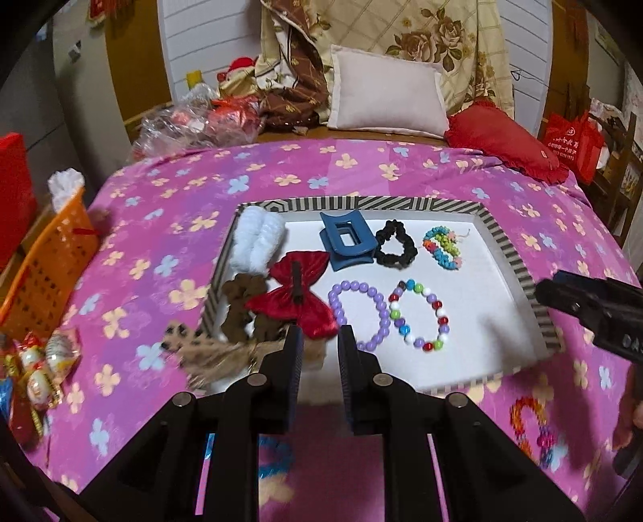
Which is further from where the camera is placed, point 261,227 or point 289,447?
point 261,227

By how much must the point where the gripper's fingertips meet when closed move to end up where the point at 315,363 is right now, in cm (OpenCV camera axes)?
(-0.5, 4.4, 6.5)

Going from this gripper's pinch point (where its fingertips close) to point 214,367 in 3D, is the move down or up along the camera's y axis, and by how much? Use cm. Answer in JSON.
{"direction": "down", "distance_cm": 3.6}

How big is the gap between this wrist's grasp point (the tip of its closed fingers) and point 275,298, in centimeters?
8.3

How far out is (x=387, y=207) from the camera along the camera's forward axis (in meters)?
0.30

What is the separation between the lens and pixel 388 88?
0.62 m

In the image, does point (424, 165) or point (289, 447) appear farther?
point (424, 165)

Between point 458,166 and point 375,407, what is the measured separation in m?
0.47

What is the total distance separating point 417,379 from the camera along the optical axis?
7.20 inches

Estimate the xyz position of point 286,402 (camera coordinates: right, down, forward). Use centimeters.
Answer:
(-1.2, 4.3, 7.2)

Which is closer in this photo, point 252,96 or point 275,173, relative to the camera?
point 275,173

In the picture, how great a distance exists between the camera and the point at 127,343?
207 mm

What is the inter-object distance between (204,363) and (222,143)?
667mm

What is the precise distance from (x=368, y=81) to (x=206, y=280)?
30.89 inches

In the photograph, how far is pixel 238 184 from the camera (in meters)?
0.39

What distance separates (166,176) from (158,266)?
323 mm

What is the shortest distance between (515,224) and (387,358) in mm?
330

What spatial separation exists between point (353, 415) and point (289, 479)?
5.29 inches

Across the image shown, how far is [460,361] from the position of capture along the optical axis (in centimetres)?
18.8

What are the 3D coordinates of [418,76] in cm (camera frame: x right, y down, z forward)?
(34.5, -68.8, 62.6)

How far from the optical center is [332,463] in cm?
14.3

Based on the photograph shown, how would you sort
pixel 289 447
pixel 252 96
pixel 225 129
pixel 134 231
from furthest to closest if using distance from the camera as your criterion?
pixel 252 96 → pixel 225 129 → pixel 134 231 → pixel 289 447

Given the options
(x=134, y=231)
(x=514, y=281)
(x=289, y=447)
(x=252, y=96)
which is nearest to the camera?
(x=289, y=447)

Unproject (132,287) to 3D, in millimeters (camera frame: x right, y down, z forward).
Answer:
(-255, 24, 261)

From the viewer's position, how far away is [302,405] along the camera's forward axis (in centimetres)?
17.5

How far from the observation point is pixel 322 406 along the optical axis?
17.5 cm

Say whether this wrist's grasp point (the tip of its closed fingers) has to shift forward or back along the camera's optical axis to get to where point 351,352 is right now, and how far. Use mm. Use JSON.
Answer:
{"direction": "back", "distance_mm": 34}
